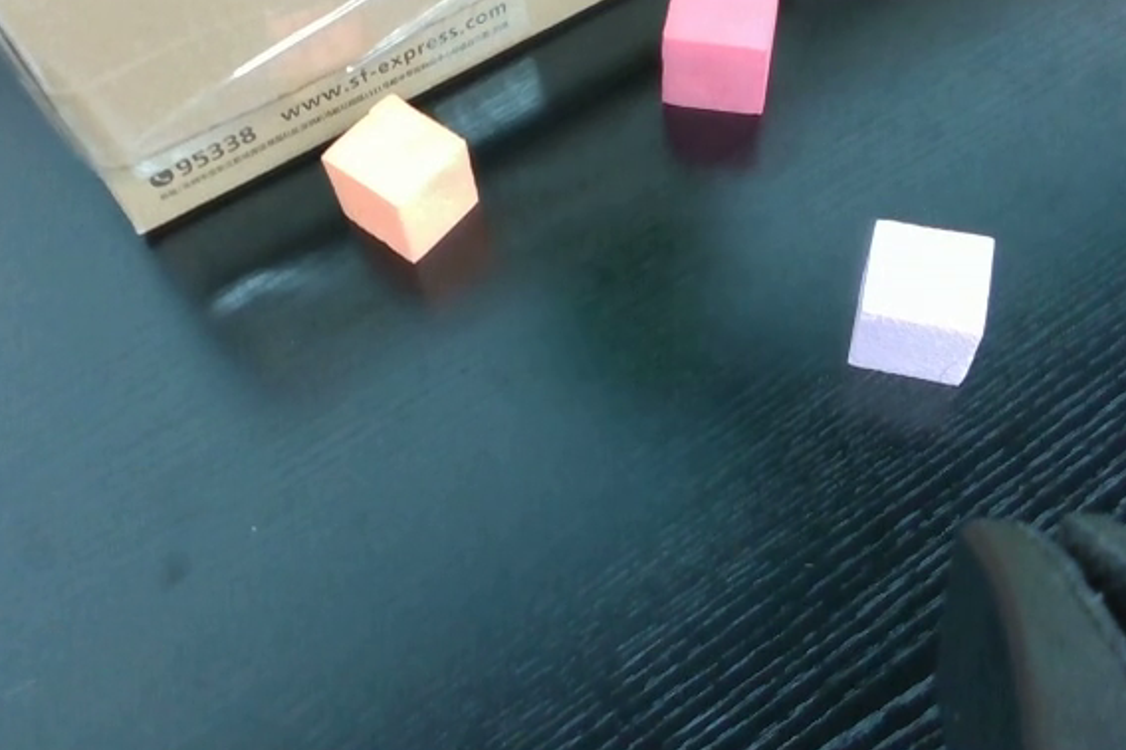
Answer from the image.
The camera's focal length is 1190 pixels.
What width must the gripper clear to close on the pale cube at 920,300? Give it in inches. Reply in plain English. A grasp on the pale cube at 920,300 requires a jaw opening of about 1.5in.
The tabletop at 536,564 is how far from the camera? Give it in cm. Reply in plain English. The distance from the camera to the tabletop at 536,564 is 37.1cm.
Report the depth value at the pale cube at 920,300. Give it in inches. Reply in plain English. The camera is separated from the pale cube at 920,300 by 14.5in.
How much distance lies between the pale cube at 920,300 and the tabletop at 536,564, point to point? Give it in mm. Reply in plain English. A string stretched from the pale cube at 920,300 to the tabletop at 536,564 would measure 144mm.
